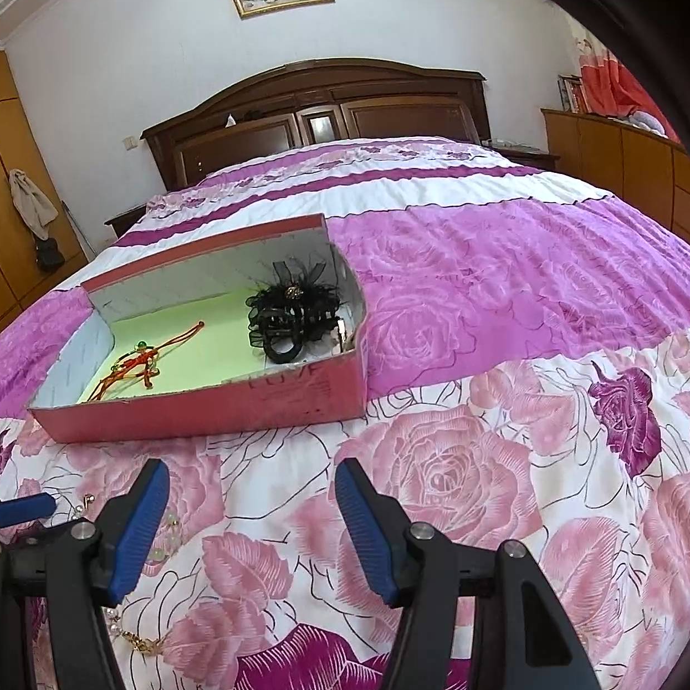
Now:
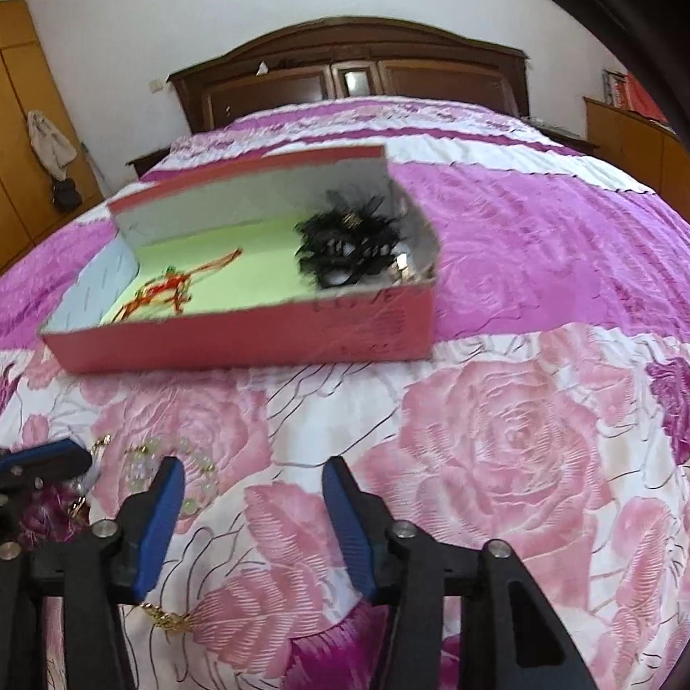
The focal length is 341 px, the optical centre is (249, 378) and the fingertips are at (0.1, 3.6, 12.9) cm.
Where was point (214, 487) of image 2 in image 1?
[178, 538]
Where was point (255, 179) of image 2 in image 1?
[210, 257]
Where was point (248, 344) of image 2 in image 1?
[203, 416]
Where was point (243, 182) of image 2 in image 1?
[199, 260]
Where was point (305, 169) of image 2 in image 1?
[253, 244]
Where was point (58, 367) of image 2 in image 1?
[47, 436]
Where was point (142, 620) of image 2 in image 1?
[124, 647]
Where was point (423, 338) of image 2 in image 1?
[353, 400]
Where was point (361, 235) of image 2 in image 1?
[301, 306]
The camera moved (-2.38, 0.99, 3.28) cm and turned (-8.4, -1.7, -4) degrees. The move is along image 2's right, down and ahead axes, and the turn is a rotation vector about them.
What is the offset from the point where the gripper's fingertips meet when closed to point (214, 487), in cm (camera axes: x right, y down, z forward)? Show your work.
Same point in image 1: (178, 538)
Lens distortion: too large to triangulate
Depth ~ 15.6 cm
Right of the camera ~ -1.7 cm
Down from the camera ~ 5.2 cm
From the fingertips = (right, down, depth) - fingertips = (-1.7, 5.2, 15.6) - (0.1, 3.6, 12.9) = (-1.8, 1.6, 2.7) cm
Is that point where the fingertips would close? no
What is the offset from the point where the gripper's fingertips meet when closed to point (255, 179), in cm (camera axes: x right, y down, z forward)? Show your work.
Same point in image 1: (210, 257)
Lens distortion: too large to triangulate
Depth ~ 25.6 cm
Right of the camera ~ 0.5 cm
Down from the camera ~ -17.0 cm
From the fingertips = (right, down, depth) - fingertips = (0.5, -17.0, 25.6) - (0.1, 3.6, 12.9) = (0.4, -20.6, 12.7) cm
Is that point where the fingertips would close? no
